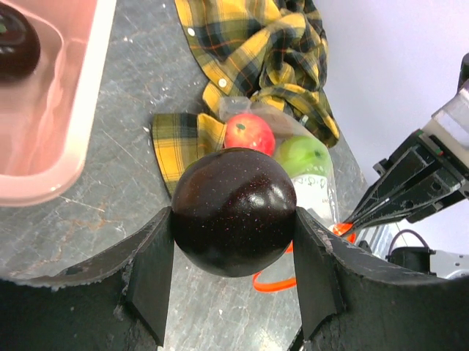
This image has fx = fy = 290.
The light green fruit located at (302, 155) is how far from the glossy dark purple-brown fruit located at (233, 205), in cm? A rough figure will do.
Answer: around 27 cm
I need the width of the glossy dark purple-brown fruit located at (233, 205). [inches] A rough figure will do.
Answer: around 2 in
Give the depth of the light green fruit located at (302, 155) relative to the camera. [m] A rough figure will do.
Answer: around 0.37 m
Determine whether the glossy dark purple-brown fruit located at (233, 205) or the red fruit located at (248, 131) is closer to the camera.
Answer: the glossy dark purple-brown fruit
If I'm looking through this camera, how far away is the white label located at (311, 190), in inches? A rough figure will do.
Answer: around 13 in
